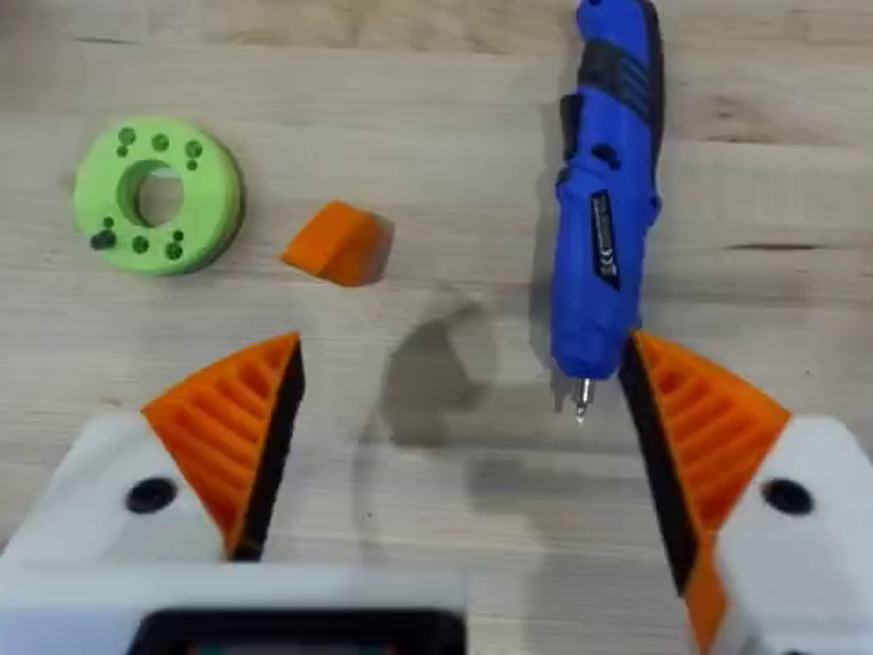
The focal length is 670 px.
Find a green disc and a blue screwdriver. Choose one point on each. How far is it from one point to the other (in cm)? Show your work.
Green disc: at (148, 144), depth ≈ 36.7 cm
Blue screwdriver: at (613, 110), depth ≈ 34.2 cm
Gap across the image ≈ 25.1 cm
Depth gap = 36.7 - 34.2 = 2.5 cm
Distance = √(gap across the image² + depth gap²) = √(25.1² + 2.5²) = 25.2 cm
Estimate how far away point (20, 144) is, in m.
0.39
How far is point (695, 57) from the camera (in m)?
0.38
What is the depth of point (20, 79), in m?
0.39
